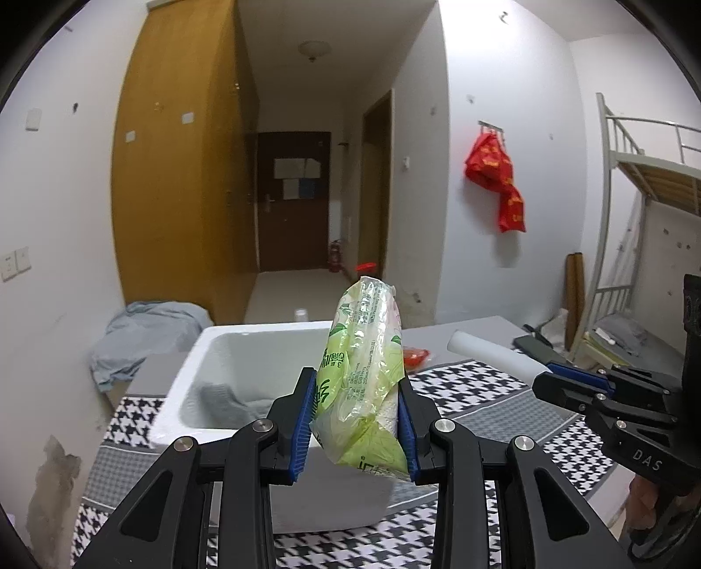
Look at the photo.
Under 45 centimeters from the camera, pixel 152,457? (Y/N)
Y
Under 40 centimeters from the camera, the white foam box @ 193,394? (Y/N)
Y
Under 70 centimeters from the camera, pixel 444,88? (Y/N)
N
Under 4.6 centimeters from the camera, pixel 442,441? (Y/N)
N
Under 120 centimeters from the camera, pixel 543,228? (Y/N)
N
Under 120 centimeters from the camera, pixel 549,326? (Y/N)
N
